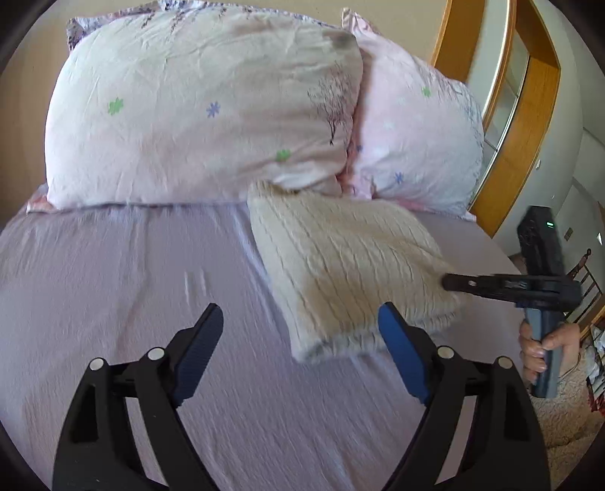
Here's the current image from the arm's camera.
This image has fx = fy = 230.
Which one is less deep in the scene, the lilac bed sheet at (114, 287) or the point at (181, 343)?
The point at (181, 343) sits closer.

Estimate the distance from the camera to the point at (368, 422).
The camera is 6.0 inches from the point at (368, 422).

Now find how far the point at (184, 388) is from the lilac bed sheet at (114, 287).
Estimated: 7.6 inches.

